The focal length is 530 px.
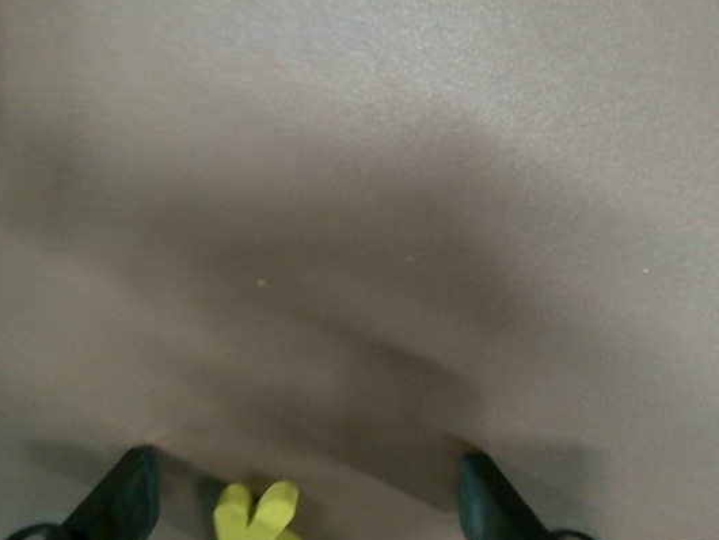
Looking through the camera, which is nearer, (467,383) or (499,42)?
(499,42)

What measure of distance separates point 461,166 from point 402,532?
0.101 metres

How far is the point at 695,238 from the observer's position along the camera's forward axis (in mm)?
125

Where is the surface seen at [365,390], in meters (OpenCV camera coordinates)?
(0.001, 0.031, 0.137)

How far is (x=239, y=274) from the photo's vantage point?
0.130 m

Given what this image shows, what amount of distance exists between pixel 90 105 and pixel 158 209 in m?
0.028

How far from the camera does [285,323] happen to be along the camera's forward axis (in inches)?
5.23

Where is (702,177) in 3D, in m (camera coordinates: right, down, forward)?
(0.078, -0.021, 0.121)

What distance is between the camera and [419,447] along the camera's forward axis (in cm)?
14.1

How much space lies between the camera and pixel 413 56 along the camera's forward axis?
0.116m

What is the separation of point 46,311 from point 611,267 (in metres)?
0.142

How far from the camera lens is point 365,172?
4.83 inches

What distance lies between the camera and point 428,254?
0.127 m

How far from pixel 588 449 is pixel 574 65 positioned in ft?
0.315

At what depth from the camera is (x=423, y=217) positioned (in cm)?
12.5

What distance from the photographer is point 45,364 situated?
137 mm

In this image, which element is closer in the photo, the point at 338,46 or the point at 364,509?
the point at 338,46

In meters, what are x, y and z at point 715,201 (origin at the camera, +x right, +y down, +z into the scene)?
(0.082, -0.016, 0.123)

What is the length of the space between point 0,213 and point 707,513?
19.9 centimetres

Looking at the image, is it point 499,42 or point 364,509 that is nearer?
point 499,42
